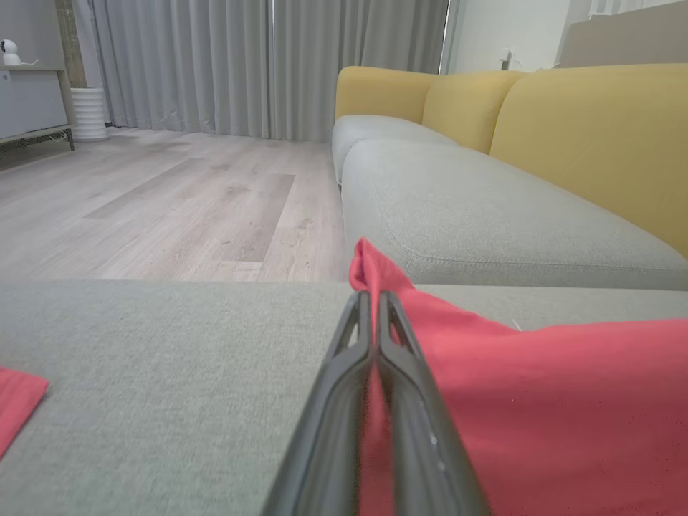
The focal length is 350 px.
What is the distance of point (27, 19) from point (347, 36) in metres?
2.239

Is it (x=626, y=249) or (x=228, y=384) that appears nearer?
(x=228, y=384)

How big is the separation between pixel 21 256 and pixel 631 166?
1.663 m

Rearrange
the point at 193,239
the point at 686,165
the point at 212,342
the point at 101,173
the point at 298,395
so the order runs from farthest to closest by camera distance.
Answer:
1. the point at 101,173
2. the point at 193,239
3. the point at 686,165
4. the point at 212,342
5. the point at 298,395

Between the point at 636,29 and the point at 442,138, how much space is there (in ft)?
2.511

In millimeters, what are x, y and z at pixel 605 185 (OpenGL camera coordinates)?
(633, 178, -798)

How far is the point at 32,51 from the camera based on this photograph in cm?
234.7

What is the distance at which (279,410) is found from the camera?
7.24 inches

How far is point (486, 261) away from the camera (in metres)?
0.487

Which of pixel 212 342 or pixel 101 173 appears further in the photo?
pixel 101 173

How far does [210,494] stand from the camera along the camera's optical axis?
14.4cm

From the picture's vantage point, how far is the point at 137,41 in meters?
3.104

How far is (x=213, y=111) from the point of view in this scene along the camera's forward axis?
3.353 metres

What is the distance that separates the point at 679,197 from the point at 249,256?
1.110m

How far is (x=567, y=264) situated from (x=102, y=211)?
5.293ft

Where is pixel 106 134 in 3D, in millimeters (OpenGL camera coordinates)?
(-1788, 932, -2777)

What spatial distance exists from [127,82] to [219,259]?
9.820ft

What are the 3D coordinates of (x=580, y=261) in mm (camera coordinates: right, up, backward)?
(355, -4, -498)

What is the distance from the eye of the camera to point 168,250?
1186 mm

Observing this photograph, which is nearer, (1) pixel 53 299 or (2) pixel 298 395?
(2) pixel 298 395

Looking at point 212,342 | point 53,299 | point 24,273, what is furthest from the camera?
point 24,273

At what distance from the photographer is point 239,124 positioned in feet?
11.160

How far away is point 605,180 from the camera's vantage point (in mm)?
804
